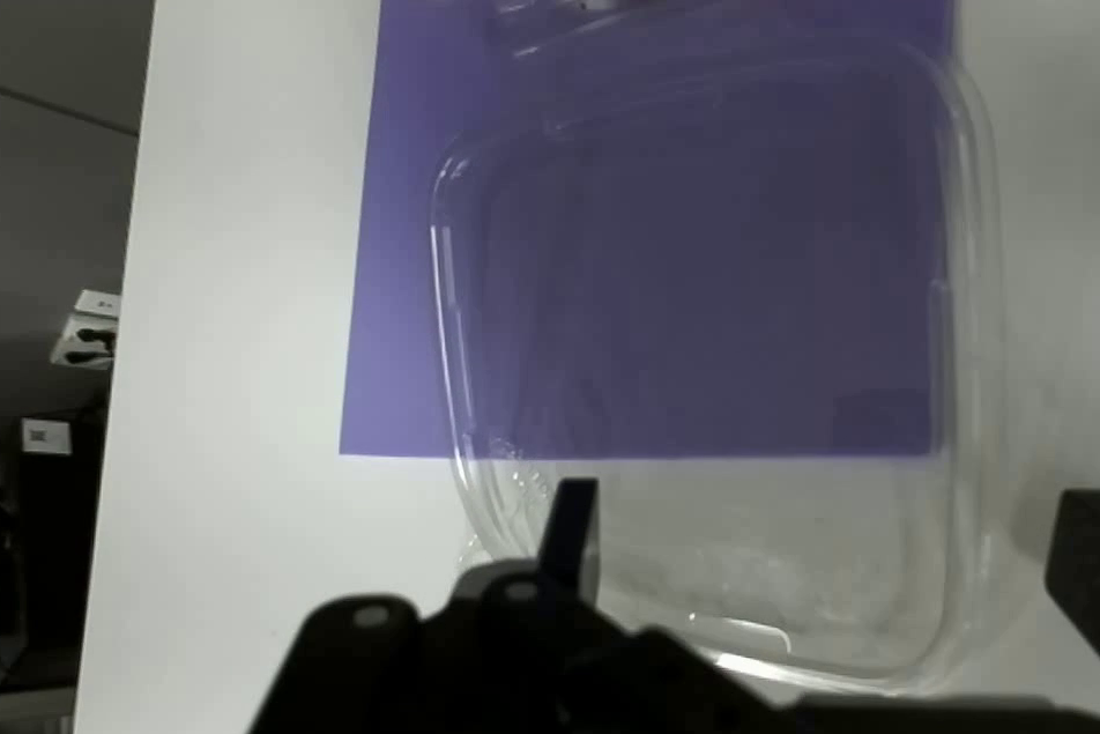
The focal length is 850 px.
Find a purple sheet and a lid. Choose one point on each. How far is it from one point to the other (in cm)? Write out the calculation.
Purple sheet: pixel (710, 408), depth ≈ 23.4 cm
Lid: pixel (720, 287), depth ≈ 23.5 cm
Difference across the image ≈ 3.4 cm
Depth difference = 23.5 - 23.4 = 0.1 cm
Total distance = √(difference across the image² + depth difference²) = √(3.4² + 0.1²) = 3.4 cm
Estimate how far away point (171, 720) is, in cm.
45.8
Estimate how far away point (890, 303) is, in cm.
20.2
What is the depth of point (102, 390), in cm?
231.2
